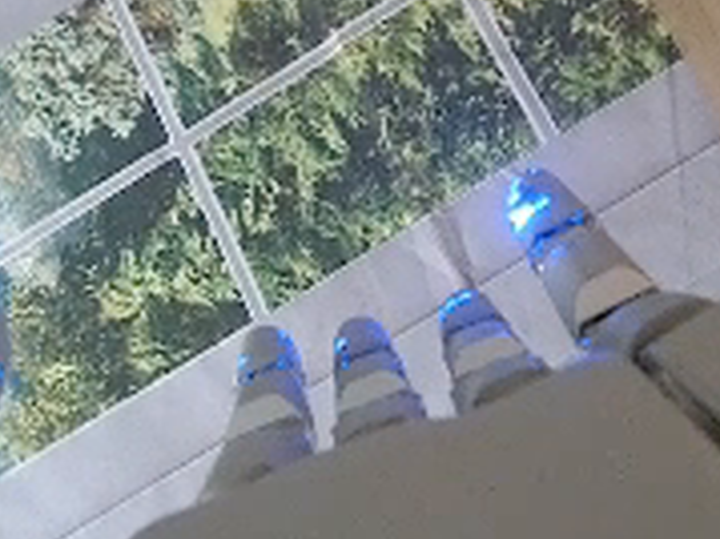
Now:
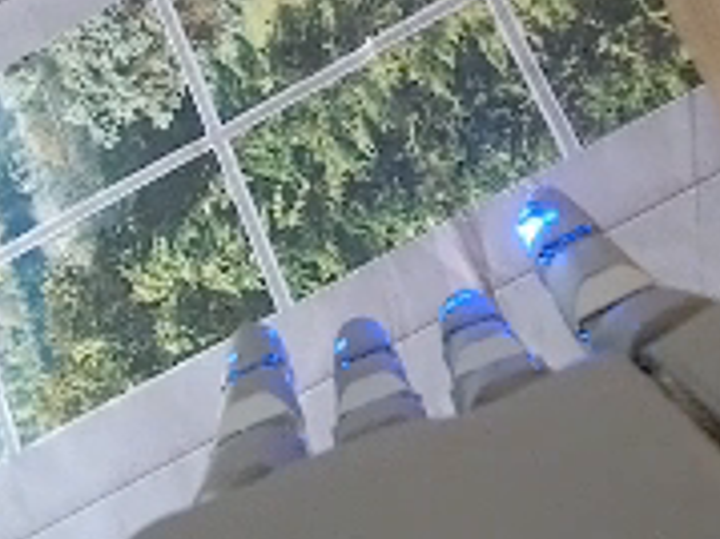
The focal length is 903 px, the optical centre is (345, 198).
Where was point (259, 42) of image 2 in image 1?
[220, 41]
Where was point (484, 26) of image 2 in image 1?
[453, 11]
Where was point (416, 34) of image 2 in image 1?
[382, 23]
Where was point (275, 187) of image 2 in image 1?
[244, 191]
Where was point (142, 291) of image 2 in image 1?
[112, 308]
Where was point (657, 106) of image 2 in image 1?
[636, 85]
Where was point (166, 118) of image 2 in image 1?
[127, 126]
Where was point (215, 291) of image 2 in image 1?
[187, 304]
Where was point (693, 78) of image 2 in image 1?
[672, 54]
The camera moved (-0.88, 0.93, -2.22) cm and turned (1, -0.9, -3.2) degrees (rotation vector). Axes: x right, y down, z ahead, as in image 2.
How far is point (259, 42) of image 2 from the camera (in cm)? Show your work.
Match in image 1: (220, 41)
Lens distortion: small, but non-square pixels can throw off triangulation
Depth ≈ 59.8 cm
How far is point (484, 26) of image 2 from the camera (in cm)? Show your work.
Match in image 1: (453, 11)
Lens distortion: small, but non-square pixels can throw off triangulation
Depth ≈ 57.0 cm
